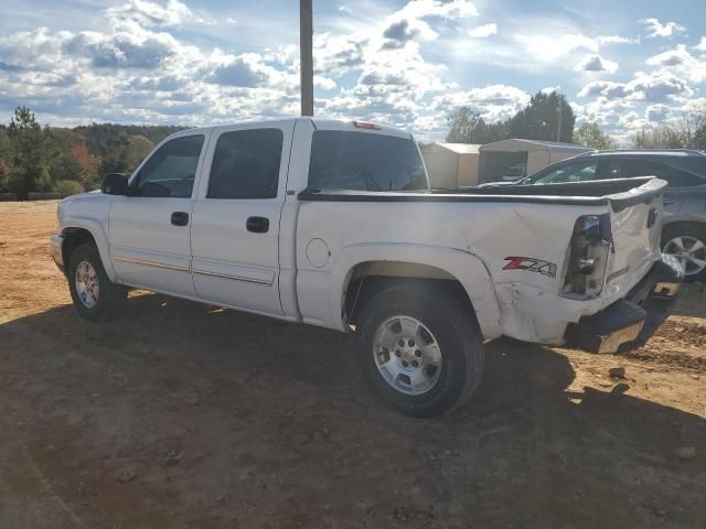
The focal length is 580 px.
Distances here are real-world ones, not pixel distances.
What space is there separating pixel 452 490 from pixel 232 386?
1979 mm

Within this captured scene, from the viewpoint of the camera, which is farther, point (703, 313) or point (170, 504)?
point (703, 313)

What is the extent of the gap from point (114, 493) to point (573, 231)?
268cm

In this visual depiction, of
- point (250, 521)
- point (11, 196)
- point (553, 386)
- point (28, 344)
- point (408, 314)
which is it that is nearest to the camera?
point (250, 521)

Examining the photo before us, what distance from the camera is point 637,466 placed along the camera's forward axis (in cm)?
310

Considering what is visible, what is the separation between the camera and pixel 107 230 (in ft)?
18.1

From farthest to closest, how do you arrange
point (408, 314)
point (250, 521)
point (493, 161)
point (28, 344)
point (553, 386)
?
point (493, 161) → point (28, 344) → point (553, 386) → point (408, 314) → point (250, 521)

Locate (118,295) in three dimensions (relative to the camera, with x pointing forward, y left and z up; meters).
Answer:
(5.84, 2.34, -0.31)

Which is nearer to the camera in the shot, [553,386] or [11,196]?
[553,386]

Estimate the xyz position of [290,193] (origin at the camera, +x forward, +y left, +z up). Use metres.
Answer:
(4.09, 0.44, 0.50)

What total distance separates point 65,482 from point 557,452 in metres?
2.65

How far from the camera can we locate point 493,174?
134ft

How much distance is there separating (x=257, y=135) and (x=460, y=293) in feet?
6.62

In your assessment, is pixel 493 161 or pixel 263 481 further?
pixel 493 161

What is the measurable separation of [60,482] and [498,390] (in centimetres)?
278

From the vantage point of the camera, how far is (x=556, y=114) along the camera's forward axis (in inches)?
2943

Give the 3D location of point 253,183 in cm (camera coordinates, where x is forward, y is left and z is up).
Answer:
(439, 75, 61)

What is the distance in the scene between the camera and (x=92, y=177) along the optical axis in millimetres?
37844

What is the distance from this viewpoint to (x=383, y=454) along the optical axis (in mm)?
3297

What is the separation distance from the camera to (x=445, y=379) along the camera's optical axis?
350cm

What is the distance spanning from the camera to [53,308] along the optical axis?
6613mm

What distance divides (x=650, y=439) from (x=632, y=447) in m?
0.18

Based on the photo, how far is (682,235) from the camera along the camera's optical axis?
273 inches
